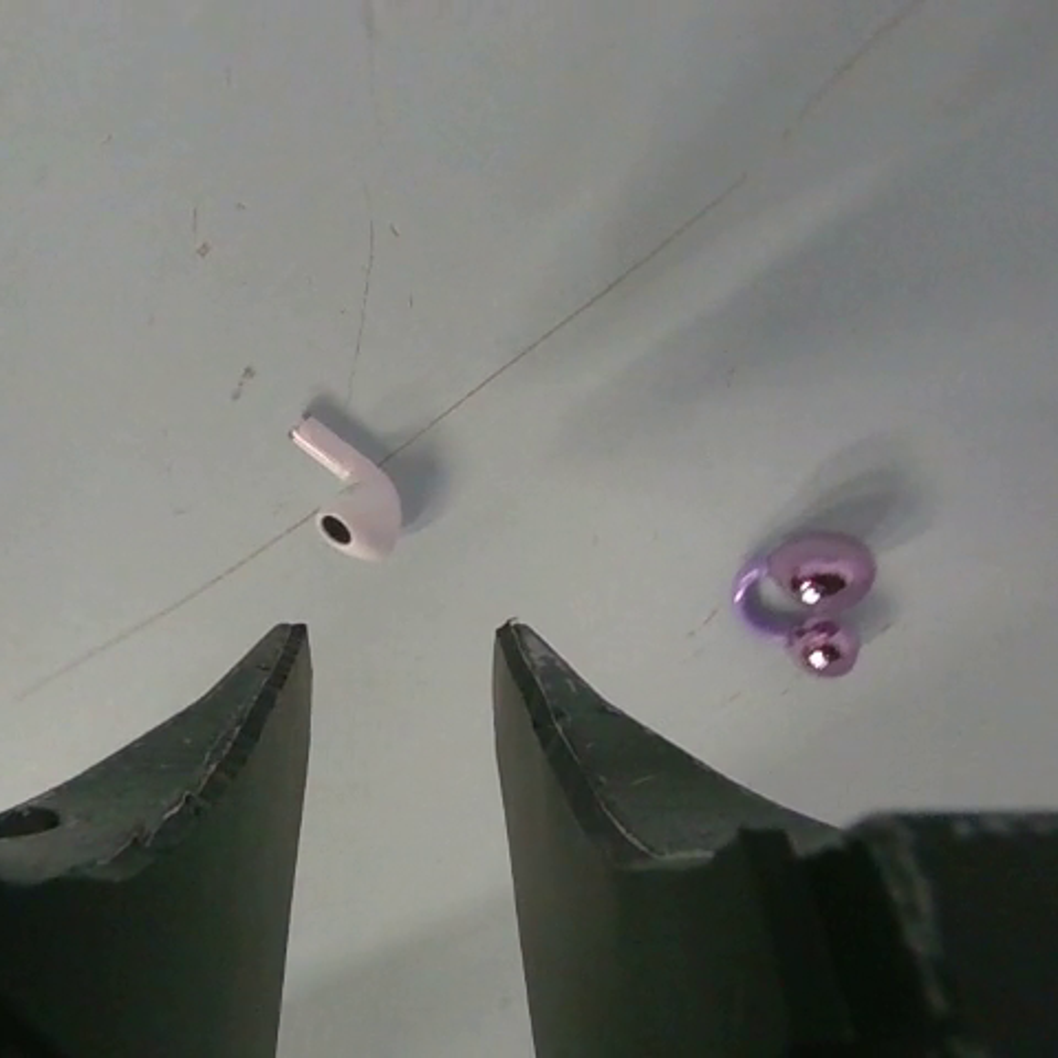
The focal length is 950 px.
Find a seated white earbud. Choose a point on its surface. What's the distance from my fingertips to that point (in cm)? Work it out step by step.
Where the fingertips would meet: at (401, 642), depth ≈ 14.9 cm
Seated white earbud: at (360, 519), depth ≈ 19.4 cm
Forward = object depth - fingertip depth = 19.4 - 14.9 = 4.5 cm
Right of the fingertips ≈ -0.8 cm
Down from the fingertips ≈ -2.0 cm
Total distance = √(forward² + right² + down²) = √(4.5² + (-0.8)² + (-2.0)²) = 5.0 cm
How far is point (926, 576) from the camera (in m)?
0.188
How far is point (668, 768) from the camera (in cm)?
8.9
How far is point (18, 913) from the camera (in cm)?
4.6
